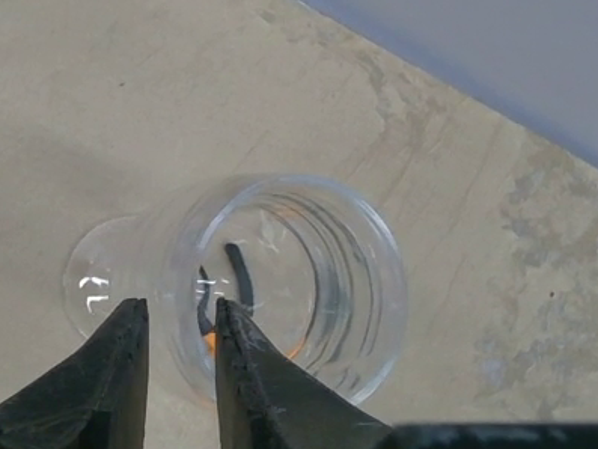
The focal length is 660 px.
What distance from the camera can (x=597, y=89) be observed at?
1.280 feet

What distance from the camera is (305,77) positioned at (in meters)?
0.367

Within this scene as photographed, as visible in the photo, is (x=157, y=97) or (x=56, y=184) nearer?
(x=56, y=184)

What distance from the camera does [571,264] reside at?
446 mm

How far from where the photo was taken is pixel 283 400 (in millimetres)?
88

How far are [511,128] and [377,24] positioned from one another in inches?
4.43

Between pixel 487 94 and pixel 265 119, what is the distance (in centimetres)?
14.9

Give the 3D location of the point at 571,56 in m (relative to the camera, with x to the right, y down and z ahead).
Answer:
(0.141, -0.089, 0.368)

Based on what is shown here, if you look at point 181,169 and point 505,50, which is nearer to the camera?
point 181,169

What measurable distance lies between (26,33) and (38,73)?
2.0cm

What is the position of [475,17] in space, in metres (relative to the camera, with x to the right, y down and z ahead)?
(0.090, -0.109, 0.359)

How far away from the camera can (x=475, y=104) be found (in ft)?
1.381

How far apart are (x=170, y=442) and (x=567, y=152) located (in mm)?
309

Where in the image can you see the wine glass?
(324, 267)

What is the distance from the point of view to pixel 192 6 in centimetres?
33.8

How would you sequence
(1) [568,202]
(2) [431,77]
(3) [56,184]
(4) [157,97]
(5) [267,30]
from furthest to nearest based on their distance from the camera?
1. (1) [568,202]
2. (2) [431,77]
3. (5) [267,30]
4. (4) [157,97]
5. (3) [56,184]

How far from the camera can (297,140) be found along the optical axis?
362 mm

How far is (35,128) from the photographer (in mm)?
297
